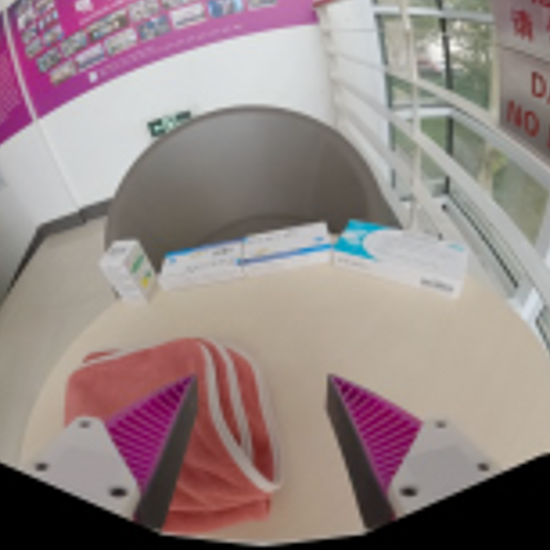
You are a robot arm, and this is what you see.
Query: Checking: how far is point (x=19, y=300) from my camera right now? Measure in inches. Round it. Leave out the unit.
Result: 72
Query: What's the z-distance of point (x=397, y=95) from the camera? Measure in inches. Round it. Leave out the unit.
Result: 77
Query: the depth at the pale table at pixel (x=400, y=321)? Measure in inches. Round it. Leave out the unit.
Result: 12
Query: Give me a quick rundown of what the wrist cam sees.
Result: Two gripper fingers reach over a pale round table with a folded cloth on the left and a row of mostly white boxes along the far side. A grey curved chair back sits behind the table. There's a poster on the wall, and windows and part of a sign on the right.
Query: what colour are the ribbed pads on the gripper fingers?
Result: The ribbed pads are magenta-purple.
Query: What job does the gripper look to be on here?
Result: It looks like it's folding or picking up the cloth on the table, though one frame doesn't confirm which.
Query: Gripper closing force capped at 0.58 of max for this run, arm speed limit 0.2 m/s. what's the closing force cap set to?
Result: The closing force is capped at 0.58 of max.
